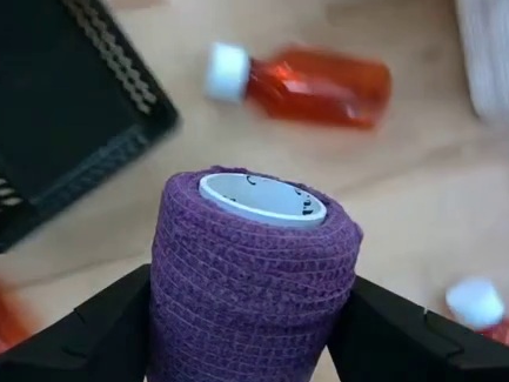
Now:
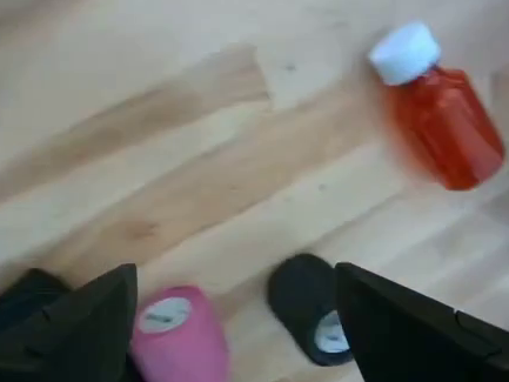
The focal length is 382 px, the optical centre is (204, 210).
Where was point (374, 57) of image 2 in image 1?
[449, 300]
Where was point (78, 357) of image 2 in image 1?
on the gripper
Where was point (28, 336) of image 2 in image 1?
on the gripper
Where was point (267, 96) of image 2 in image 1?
hidden
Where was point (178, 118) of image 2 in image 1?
hidden
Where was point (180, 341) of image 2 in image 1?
out of view
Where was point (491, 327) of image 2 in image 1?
on the gripper
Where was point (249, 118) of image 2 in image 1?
hidden
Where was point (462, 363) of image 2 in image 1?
on the gripper
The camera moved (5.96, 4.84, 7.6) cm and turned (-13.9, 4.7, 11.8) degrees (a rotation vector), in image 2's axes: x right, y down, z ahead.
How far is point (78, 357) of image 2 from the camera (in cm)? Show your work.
In image 1: it moves with the camera, so can't triangulate
Estimated depth ≈ 6.8 cm
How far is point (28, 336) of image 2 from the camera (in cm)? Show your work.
In image 1: it moves with the camera, so can't triangulate
Estimated depth ≈ 6.4 cm
